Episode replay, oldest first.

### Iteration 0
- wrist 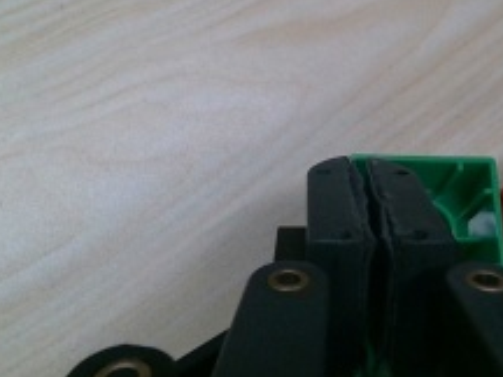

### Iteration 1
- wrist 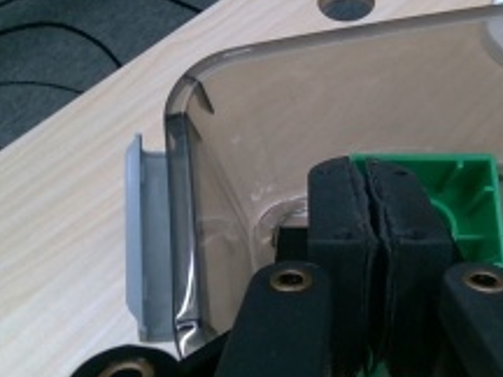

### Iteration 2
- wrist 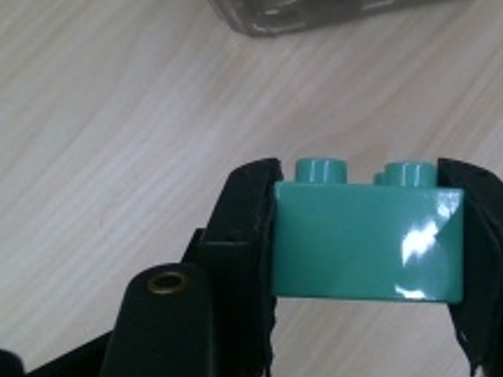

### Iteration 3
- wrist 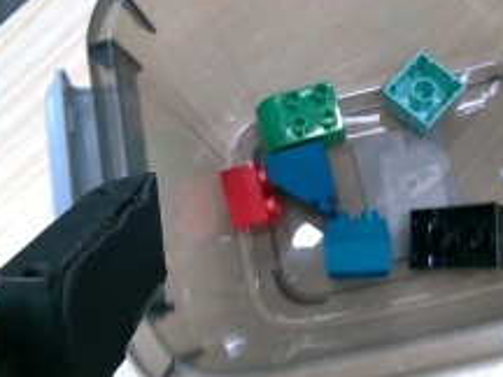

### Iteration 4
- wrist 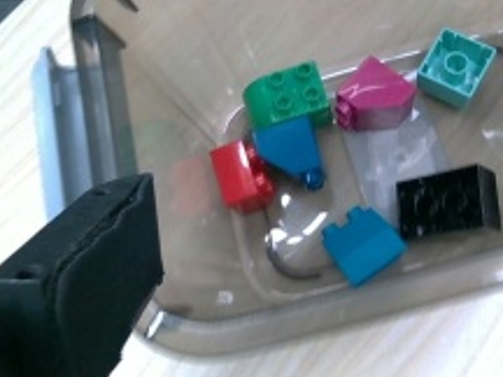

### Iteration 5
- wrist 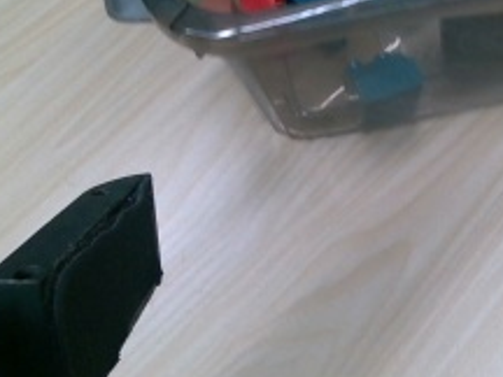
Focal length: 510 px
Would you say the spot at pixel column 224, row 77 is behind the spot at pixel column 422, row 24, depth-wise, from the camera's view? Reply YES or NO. YES
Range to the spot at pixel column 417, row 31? 0.171 m
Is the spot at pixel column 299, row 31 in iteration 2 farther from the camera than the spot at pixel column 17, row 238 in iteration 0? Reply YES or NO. YES
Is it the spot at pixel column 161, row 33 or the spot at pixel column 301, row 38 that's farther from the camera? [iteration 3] the spot at pixel column 301, row 38
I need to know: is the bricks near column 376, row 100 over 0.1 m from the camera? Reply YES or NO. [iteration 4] YES
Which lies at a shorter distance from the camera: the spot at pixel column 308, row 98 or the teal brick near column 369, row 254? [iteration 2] the teal brick near column 369, row 254
